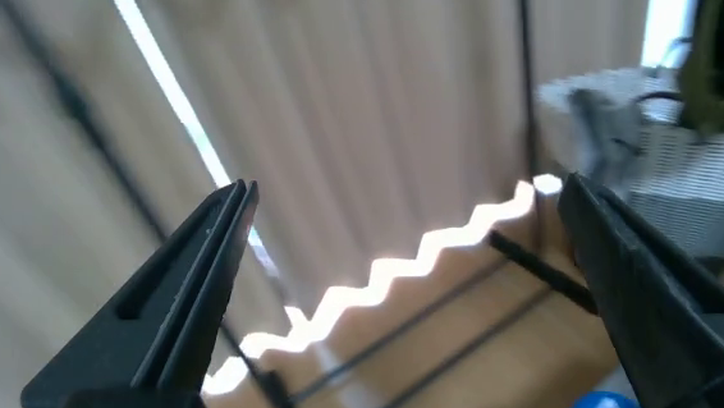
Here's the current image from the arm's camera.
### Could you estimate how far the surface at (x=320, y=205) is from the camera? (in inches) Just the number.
42.5

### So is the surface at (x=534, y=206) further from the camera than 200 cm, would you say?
No

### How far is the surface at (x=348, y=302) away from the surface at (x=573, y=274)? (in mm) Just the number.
639

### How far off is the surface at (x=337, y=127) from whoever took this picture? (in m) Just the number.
1.023

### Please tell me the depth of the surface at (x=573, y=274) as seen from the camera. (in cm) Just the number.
111.2

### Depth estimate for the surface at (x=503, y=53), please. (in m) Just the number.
1.121

